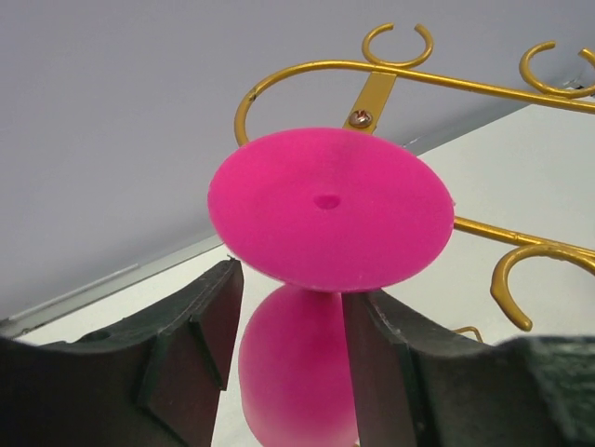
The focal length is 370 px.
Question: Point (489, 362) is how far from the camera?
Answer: Around 4 cm.

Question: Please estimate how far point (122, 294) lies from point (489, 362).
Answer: Around 52 cm.

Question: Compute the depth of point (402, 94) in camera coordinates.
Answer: Approximately 56 cm.

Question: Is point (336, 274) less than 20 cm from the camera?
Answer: yep

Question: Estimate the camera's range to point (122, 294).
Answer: 48 cm.

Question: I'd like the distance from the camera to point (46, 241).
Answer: Roughly 43 cm.

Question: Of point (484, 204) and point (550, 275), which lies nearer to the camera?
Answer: Point (550, 275), I think.

